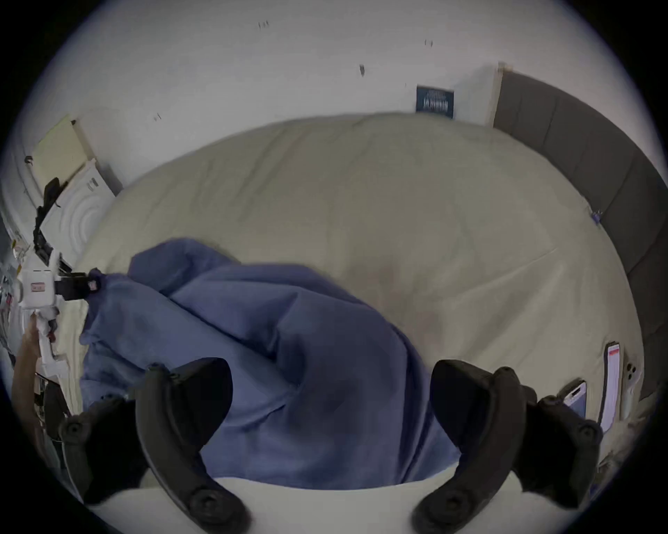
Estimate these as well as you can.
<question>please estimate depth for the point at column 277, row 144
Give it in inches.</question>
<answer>I'd estimate 17.4 in.</answer>
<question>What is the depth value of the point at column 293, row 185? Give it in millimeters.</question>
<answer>Approximately 303 mm.</answer>
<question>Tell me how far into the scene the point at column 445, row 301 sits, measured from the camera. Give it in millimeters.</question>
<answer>Close to 170 mm.</answer>
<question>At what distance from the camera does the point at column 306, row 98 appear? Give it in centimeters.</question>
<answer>Around 59.6 cm.</answer>
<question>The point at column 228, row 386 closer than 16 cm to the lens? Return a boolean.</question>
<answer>True</answer>
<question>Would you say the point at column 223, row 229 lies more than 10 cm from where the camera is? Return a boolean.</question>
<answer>True</answer>
